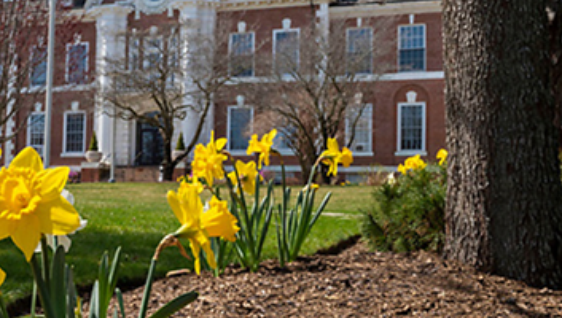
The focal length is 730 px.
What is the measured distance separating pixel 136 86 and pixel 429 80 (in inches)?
459

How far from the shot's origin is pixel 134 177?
25976 millimetres

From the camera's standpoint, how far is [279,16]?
30.0m

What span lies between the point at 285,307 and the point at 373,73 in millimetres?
23062

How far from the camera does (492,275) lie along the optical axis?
13.1 feet

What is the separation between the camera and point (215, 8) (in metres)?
29.6

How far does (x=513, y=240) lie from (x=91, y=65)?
28634 millimetres

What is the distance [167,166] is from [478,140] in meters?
20.9

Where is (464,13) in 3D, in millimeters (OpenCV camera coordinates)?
(945, -765, 4165)

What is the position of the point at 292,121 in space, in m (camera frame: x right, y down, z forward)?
(0.29, -1.20, 24.31)

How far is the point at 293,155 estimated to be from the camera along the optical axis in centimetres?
2890

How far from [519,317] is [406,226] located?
8.12 feet

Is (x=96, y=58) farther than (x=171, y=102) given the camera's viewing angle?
Yes

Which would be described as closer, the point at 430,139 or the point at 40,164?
the point at 40,164

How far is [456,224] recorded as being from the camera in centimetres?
421

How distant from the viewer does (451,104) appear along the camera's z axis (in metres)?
4.24

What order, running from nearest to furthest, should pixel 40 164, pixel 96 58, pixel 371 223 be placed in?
1. pixel 40 164
2. pixel 371 223
3. pixel 96 58

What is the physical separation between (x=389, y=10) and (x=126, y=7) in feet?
33.8

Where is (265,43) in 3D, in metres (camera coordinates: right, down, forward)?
(-0.72, -4.54, 29.50)

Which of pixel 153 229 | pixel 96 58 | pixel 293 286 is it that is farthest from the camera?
pixel 96 58

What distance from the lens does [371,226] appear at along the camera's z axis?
622cm

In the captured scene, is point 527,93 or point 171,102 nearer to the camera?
point 527,93

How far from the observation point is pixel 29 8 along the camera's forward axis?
1529cm
